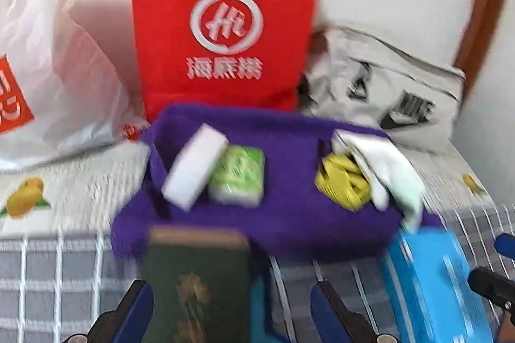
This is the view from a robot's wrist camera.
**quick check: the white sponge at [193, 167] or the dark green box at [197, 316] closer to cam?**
dark green box

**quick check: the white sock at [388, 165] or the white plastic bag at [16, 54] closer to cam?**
white plastic bag

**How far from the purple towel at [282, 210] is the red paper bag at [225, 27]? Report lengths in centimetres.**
23.3

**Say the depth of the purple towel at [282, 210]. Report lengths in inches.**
12.0

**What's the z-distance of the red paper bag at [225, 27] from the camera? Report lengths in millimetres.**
290

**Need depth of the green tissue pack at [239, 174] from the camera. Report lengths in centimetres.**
29.9

